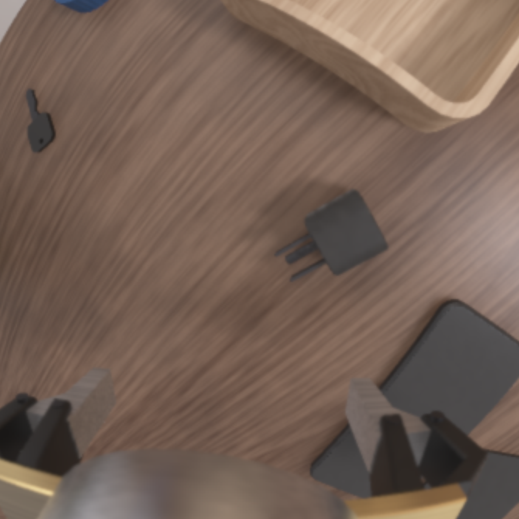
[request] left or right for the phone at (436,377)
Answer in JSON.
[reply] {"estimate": "right"}
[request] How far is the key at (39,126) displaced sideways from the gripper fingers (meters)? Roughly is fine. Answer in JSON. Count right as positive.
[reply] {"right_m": -0.13}
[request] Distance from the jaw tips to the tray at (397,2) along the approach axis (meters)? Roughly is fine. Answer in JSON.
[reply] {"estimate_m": 0.04}
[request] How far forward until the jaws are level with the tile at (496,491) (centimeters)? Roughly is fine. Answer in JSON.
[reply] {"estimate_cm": 3}
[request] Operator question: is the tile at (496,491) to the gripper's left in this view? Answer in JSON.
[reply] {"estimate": false}
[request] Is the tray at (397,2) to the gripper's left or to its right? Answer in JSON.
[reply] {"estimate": "right"}
